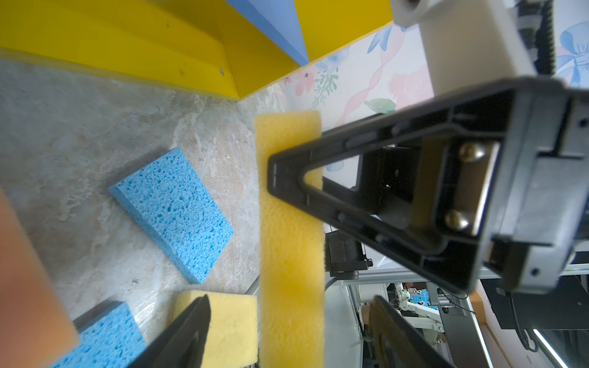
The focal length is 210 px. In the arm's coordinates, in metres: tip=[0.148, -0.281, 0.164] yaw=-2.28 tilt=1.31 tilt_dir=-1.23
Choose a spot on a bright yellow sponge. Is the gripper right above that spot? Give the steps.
Bright yellow sponge: pixel (291, 231)
Spot straight below the gripper: (277, 308)
Error right in the picture ≈ -0.013 m (measured parallel to the ground, though from here the point appears right of the landing spot)
Error up in the picture ≈ 0.028 m
Picture right, in the arm's axes = (cos(yaw), sin(yaw)) = (cos(-2.28), sin(-2.28)) = (-0.651, -0.759)
Picture up, in the arm's axes = (-sin(yaw), cos(yaw)) = (0.759, -0.651)
Move = error right · picture right + error up · picture up = -0.013 · (-0.651, -0.759) + 0.028 · (0.759, -0.651) = (0.030, -0.008) m
New position = tip + move = (0.148, -0.281) + (0.030, -0.008) = (0.178, -0.289) m
Distance to move = √(0.030² + (-0.008)²) = 0.031 m
Lined up (within 0.02 m)? 0.031 ≥ 0.02, so no
